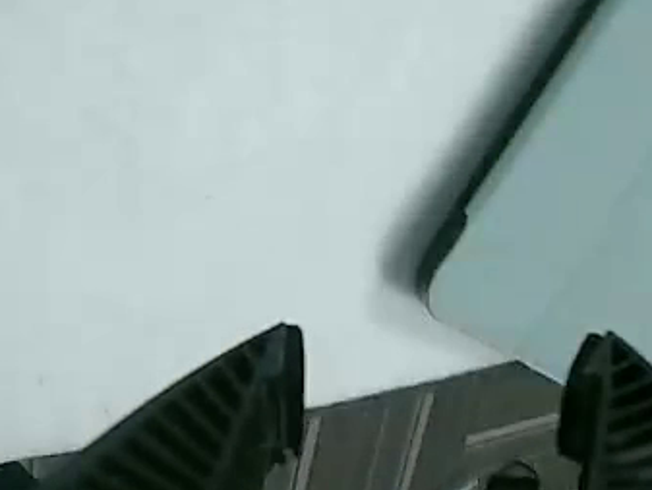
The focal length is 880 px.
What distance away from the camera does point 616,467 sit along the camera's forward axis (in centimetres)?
10.4

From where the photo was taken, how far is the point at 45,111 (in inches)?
7.81

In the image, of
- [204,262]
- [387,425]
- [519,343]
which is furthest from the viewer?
[387,425]

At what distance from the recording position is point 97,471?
0.101 metres

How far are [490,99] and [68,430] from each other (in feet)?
0.550

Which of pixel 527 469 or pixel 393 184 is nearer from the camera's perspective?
pixel 393 184

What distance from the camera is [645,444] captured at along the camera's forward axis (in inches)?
4.23

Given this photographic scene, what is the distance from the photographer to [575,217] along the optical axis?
30.9 centimetres

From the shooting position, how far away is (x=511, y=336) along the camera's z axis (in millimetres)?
323

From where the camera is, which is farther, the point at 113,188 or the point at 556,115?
the point at 556,115

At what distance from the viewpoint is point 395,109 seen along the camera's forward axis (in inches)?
10.53

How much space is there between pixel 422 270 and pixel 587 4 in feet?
0.351

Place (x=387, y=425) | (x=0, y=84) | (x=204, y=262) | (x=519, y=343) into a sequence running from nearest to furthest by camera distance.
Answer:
(x=0, y=84) < (x=204, y=262) < (x=519, y=343) < (x=387, y=425)

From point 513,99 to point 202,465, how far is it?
0.732 ft

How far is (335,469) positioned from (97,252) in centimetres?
115.3

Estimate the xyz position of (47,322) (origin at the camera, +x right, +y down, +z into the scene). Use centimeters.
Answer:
(-7.1, 2.0, 22.3)

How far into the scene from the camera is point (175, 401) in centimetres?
11.4

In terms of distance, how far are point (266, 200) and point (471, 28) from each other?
0.281ft

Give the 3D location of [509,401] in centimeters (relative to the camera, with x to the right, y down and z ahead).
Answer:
(32.1, 27.3, 154.9)

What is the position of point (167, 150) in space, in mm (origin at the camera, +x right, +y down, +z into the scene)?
(-41, -24, 223)

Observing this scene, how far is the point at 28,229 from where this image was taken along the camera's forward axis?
208 millimetres

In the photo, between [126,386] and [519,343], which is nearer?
[126,386]

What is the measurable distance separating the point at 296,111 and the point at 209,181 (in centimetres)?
3.2
